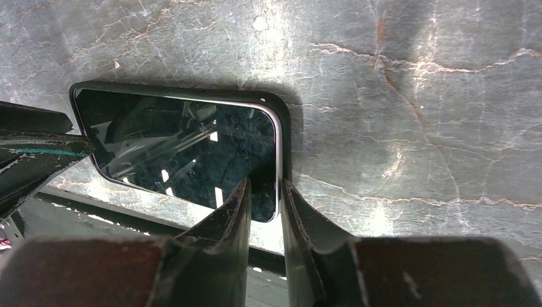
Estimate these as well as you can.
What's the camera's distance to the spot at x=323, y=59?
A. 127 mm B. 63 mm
A
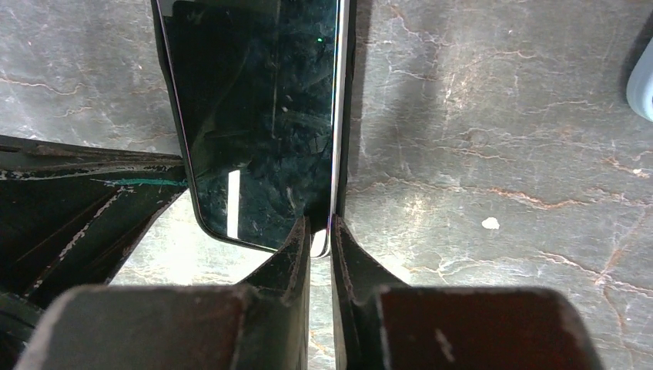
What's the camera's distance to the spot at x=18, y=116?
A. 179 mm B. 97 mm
A
